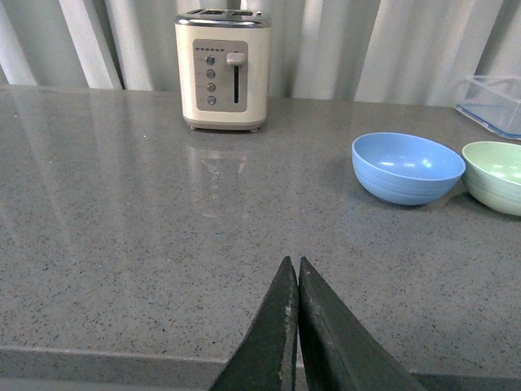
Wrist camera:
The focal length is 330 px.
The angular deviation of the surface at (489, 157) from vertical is 26 deg.
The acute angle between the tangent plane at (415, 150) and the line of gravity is 20 deg.
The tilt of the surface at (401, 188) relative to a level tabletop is 73 deg.
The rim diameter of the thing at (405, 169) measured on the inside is 0.128 meters.
